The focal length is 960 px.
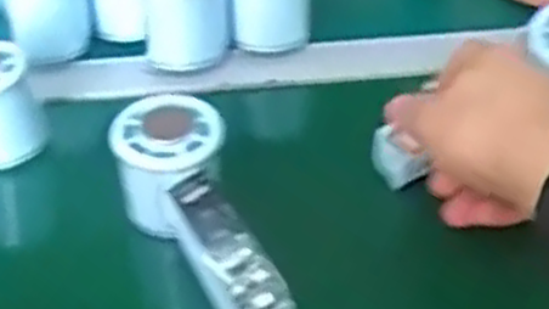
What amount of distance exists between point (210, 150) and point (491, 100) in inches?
5.63

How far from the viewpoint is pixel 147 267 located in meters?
0.55

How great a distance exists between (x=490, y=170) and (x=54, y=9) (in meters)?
0.36

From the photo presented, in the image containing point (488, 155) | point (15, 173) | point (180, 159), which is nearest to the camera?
point (488, 155)

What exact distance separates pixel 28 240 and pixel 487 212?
32.2 centimetres

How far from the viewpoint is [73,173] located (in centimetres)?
66.6

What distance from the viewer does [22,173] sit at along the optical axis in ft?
2.01

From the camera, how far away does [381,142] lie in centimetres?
54.3

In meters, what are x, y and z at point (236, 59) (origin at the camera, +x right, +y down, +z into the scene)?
(-0.026, -0.065, 0.657)

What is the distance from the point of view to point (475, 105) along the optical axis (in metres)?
0.46

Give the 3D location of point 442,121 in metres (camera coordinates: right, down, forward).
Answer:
(0.080, -0.016, 0.465)

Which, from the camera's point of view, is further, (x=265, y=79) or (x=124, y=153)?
(x=265, y=79)

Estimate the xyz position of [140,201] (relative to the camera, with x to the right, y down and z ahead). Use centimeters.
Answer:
(-7.2, 2.5, 50.8)

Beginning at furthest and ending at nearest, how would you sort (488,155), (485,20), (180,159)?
1. (485,20)
2. (180,159)
3. (488,155)

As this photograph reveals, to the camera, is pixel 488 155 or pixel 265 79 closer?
pixel 488 155

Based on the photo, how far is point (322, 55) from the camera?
66.5cm

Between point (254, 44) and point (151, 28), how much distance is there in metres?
0.07

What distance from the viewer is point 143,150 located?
503 mm

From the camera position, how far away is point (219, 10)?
2.108 feet

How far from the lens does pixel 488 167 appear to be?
17.34 inches

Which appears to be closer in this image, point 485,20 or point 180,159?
point 180,159

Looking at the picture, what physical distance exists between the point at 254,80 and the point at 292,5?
5.6 centimetres

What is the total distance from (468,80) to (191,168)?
0.472ft
